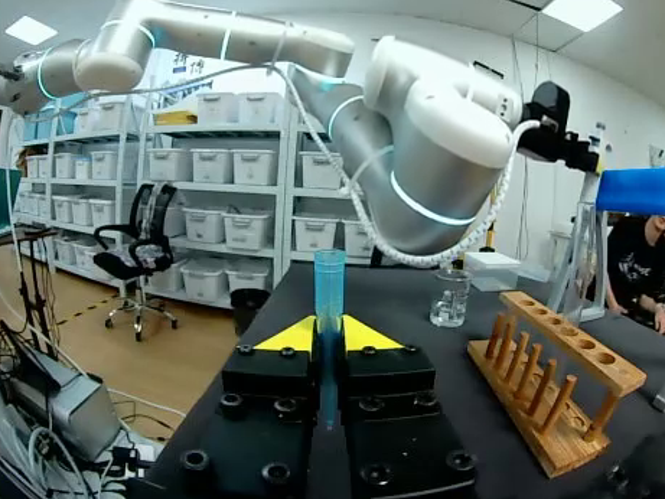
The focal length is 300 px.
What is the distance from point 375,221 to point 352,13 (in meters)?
2.731

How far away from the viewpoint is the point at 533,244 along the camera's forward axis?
2394mm

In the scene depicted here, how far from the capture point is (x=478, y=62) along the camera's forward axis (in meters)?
1.465

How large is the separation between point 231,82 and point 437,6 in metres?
1.956

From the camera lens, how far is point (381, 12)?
208.0 cm

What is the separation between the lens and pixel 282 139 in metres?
1.866

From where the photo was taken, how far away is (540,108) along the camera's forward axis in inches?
11.49

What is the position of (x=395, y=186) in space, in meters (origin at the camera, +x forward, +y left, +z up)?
(0.288, -0.062, 0.061)

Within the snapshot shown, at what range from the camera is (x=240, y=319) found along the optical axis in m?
1.801

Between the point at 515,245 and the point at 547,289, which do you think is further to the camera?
the point at 515,245

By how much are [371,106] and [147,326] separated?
6.733ft

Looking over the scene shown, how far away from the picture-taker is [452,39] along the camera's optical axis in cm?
211.5

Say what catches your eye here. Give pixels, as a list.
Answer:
- test tube [328,283]

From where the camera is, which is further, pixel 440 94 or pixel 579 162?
pixel 579 162

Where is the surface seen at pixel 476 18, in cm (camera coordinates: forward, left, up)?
(190.0, -132.0, 201.1)

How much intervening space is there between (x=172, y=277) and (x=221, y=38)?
205.5 centimetres

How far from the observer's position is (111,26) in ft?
0.979

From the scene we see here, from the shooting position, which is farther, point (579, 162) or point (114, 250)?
point (114, 250)
